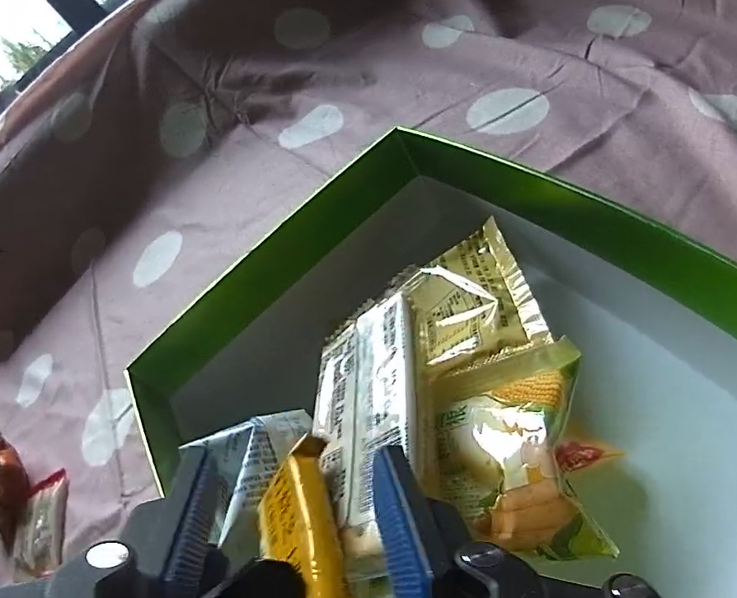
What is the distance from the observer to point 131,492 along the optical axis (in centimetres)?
29.1

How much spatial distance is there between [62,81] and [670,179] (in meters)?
0.69

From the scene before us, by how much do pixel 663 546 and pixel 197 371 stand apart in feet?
0.80

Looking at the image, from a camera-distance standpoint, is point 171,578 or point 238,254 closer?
point 171,578

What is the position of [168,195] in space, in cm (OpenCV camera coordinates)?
(-22.4, -12.1, 53.9)

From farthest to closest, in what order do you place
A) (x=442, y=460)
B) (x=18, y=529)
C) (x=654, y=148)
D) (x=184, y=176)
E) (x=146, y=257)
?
(x=184, y=176) → (x=146, y=257) → (x=18, y=529) → (x=654, y=148) → (x=442, y=460)

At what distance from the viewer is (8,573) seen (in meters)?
0.30

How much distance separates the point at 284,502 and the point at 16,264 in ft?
2.00

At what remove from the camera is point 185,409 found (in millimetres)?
271

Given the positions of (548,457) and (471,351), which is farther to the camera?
(471,351)

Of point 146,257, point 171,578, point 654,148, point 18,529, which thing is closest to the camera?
point 171,578

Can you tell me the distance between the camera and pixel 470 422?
6.30 inches

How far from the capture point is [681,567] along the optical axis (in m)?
0.14

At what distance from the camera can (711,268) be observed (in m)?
0.14

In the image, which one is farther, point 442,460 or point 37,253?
point 37,253

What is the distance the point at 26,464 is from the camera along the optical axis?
37.3 centimetres

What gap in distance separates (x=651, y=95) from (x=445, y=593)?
35.7cm

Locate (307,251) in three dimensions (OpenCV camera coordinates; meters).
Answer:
(-0.032, -0.026, 0.273)

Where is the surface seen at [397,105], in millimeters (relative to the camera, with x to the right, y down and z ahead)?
(30, -174, 436)

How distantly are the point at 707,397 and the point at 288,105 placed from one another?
472 mm

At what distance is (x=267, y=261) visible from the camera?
0.26m

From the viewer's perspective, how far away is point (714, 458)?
15.9 centimetres

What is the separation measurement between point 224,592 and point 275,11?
2.037 ft
